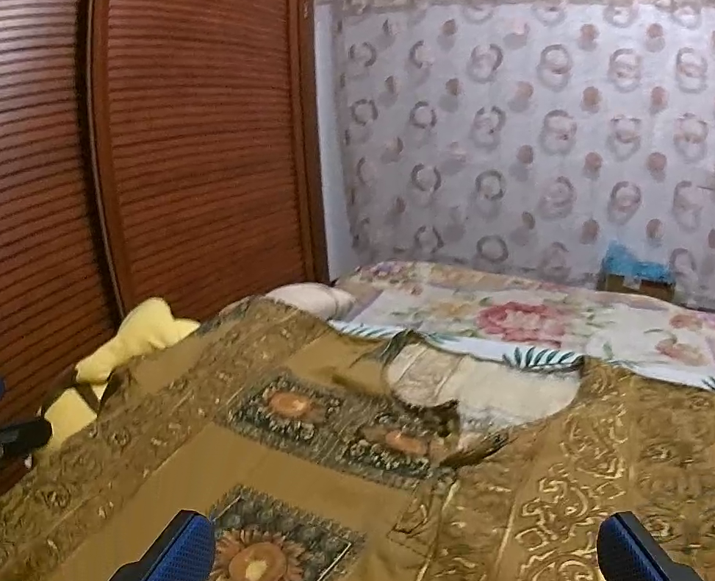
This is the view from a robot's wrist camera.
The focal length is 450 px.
Input: Tell me how far it is between pixel (x=61, y=218) and pixel (x=159, y=524).
a. 75.7 cm b. 53.9 cm
Output: a
Input: If I drew a straight line from pixel (x=304, y=339) to pixel (x=391, y=246), how long would it be?
a. 88.6 cm b. 422.3 cm c. 193.4 cm
Output: c
Input: How long would a straight line from pixel (x=447, y=546) to pixel (x=171, y=568) be?
a. 37.6 cm b. 8.6 cm c. 18.0 cm d. 78.4 cm
Output: c
Input: Does the camera see pixel (x=447, y=546) from a shorter distance than pixel (x=171, y=568)?
a. No b. Yes
Output: a
Input: Could you figure out which of pixel (x=391, y=246) and pixel (x=304, y=339) is farther away?
a. pixel (x=304, y=339) b. pixel (x=391, y=246)
Output: b
Input: Guess how far pixel (x=677, y=290) is from the lens.
a. 168.1 cm b. 114.0 cm
Output: a
